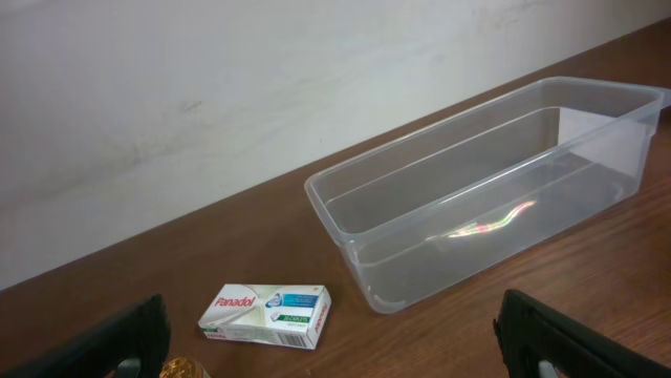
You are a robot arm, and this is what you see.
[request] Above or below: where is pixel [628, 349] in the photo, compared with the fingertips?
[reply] Below
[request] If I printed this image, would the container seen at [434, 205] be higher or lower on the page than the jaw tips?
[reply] Higher
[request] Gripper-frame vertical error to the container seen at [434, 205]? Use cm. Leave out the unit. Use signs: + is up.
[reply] -5.1
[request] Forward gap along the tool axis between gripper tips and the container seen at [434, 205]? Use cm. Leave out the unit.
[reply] 15.4
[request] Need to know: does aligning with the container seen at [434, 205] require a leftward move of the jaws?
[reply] No
